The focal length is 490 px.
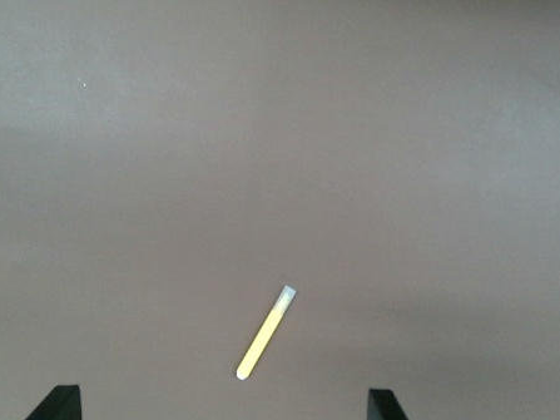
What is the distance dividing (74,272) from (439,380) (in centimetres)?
48.3

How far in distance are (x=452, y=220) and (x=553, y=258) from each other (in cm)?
14.0

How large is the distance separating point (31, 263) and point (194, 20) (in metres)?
0.357

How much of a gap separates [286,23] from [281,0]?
0.088ft

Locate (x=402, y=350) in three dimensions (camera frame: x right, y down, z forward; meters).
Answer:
(0.156, 0.180, 0.620)

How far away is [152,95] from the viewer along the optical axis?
22.80 inches

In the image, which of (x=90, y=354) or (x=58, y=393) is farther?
(x=90, y=354)

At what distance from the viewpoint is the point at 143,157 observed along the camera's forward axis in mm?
584

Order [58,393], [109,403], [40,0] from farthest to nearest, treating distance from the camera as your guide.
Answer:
[109,403] > [40,0] > [58,393]

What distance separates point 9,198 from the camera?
0.579 metres

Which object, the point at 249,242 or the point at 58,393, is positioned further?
the point at 249,242

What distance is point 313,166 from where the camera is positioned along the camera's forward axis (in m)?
0.596

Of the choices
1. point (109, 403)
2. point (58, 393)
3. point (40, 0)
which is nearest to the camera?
point (58, 393)

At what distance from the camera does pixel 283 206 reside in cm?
59.8

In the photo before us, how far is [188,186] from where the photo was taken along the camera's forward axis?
1.934 ft

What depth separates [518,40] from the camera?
0.599m

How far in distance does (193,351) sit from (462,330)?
1.130 feet

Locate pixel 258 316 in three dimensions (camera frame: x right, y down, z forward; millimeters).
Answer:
(-27, 134, 607)

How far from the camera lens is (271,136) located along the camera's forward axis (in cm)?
59.1

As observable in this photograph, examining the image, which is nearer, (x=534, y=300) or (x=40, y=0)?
(x=40, y=0)

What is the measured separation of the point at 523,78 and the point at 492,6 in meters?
0.093

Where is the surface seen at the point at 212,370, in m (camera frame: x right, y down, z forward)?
(-0.087, 0.205, 0.609)

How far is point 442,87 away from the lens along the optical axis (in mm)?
598
